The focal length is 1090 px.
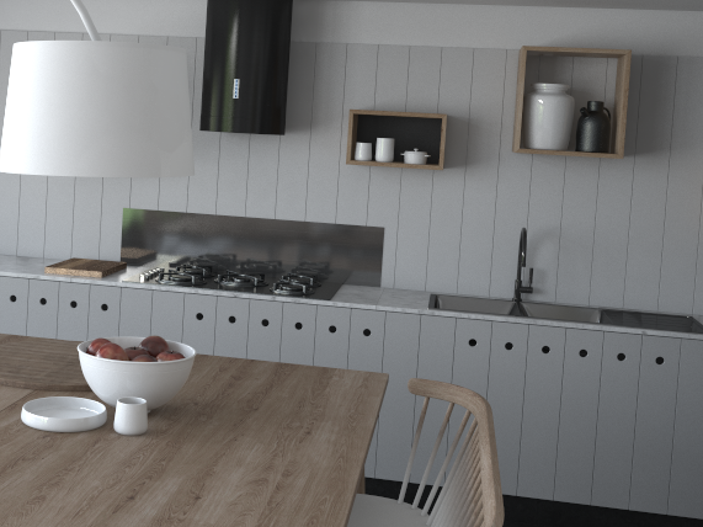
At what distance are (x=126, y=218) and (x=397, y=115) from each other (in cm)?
151

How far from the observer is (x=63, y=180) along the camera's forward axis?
219 inches

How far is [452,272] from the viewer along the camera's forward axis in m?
5.42

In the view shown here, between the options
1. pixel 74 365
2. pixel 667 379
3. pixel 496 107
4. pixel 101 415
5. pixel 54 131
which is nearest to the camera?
pixel 54 131

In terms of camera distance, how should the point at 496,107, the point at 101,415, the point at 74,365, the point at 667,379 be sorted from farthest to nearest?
the point at 496,107 → the point at 667,379 → the point at 74,365 → the point at 101,415

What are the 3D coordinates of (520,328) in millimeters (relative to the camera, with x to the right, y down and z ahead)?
(715, 271, 4846)

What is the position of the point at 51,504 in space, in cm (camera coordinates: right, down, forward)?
(-59, 48, 215)

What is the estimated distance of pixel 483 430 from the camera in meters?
2.83

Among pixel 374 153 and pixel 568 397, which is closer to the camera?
pixel 568 397

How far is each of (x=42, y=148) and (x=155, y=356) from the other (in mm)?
839

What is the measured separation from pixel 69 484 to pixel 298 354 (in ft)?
8.89

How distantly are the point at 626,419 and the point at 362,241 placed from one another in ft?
4.77

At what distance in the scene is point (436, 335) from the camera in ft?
16.0

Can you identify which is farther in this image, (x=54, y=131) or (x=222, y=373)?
(x=222, y=373)

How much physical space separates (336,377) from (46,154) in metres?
1.47

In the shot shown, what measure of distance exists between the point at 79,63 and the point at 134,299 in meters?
2.87

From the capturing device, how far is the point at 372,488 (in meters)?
5.00

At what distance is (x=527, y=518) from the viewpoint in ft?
16.2

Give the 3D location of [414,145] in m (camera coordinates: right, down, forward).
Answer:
(0.30, -0.58, 5.36)

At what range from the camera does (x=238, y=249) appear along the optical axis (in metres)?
5.50

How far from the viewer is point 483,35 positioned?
5.28 m

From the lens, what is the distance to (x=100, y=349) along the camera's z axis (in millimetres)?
2771

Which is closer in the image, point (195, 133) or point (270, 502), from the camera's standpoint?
point (270, 502)
